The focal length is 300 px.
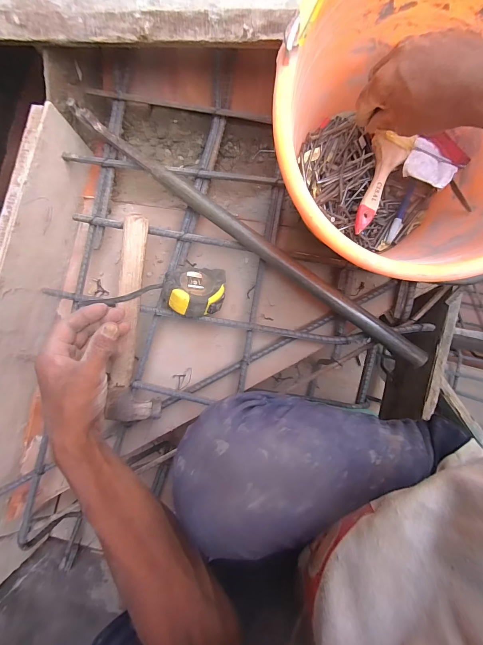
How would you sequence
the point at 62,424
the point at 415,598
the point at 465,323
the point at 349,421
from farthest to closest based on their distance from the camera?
1. the point at 465,323
2. the point at 349,421
3. the point at 62,424
4. the point at 415,598

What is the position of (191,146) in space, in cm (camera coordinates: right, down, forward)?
(-8.9, -31.0, 52.9)

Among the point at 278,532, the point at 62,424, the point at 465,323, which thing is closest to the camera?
the point at 278,532

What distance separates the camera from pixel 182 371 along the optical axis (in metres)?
0.500

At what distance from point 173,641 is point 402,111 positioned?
54.6cm

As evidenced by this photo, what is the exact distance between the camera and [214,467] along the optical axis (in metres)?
0.249

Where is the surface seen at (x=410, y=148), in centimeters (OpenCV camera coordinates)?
(22.8, -23.3, 40.3)

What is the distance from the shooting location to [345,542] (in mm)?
227

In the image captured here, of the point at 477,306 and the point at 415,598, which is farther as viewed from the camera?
the point at 477,306

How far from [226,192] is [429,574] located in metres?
0.532

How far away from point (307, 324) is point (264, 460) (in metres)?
0.268

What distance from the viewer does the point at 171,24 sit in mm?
356

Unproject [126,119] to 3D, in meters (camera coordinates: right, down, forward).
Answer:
(-0.201, -0.355, 0.525)

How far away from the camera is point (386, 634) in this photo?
7.28 inches

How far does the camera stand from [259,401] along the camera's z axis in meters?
0.322

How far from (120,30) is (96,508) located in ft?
1.774

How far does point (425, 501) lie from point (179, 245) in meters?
0.419

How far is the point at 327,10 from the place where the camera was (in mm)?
262

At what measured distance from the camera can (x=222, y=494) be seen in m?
0.239

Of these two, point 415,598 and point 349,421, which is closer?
point 415,598

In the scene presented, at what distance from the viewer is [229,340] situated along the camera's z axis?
1.652ft

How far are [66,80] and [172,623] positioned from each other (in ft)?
2.256

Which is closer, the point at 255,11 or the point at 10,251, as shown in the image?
the point at 255,11
